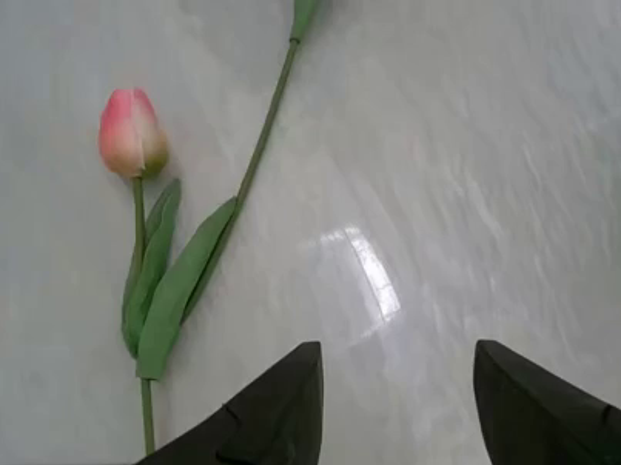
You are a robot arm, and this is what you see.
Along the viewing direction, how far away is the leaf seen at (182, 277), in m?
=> 0.250 m
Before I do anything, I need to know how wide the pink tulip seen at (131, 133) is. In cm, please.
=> 3.1 cm
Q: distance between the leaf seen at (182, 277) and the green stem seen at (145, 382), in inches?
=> 2.1 in
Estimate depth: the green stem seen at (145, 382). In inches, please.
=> 9.5 in
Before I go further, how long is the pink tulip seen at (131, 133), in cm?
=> 4.4 cm
